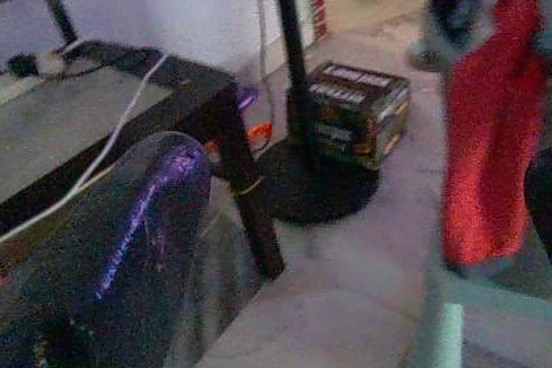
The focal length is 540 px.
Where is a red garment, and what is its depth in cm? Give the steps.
Pixel: (497, 83)
Edges: (446, 120), (539, 131)
Size in the image = sqrt((539 - 446)**2 + (131 - 120)**2) = 94 px
Real size ~ 7.3 cm
Depth = focal length * real size / size in the image = 540 * 7.3 / 94 = 41.9 cm
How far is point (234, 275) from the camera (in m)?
1.002
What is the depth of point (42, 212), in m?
0.585
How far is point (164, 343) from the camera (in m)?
0.080
